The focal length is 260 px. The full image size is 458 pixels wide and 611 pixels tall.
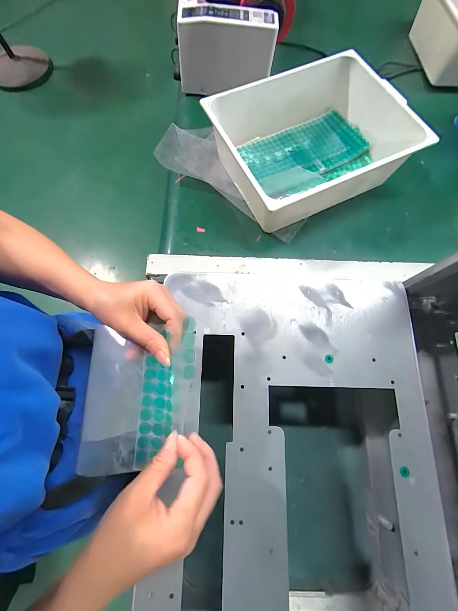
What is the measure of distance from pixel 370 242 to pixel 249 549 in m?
0.542

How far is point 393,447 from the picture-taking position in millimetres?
318

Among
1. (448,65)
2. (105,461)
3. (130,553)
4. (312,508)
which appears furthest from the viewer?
(448,65)

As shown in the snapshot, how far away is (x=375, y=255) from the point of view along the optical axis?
1.714 feet

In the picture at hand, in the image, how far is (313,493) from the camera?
1.382 feet

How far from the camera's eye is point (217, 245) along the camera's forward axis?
530mm

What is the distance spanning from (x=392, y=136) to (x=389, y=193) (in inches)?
4.82

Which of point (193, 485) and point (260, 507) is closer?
point (193, 485)

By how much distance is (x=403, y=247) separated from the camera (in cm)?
53.1

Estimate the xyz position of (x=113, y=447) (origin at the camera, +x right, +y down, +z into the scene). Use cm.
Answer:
(-10.9, 13.5, 24.5)

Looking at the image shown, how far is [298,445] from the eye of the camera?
0.438 meters

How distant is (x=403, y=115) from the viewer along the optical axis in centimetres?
53.4

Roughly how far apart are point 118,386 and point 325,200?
0.486m

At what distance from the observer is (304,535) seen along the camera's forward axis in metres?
0.401

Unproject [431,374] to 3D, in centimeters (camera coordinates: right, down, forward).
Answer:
(37.5, 12.7, 47.8)

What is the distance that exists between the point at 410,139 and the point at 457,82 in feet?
1.293

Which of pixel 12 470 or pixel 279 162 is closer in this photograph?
pixel 12 470

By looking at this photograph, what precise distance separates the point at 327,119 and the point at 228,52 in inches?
10.96

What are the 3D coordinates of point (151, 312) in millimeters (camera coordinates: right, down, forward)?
(-75, 7, 251)

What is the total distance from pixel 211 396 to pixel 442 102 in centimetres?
102.7

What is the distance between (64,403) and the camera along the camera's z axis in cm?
29.9

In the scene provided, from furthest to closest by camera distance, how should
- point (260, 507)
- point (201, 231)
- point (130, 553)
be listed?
point (201, 231) > point (260, 507) > point (130, 553)

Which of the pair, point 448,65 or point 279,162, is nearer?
point 279,162
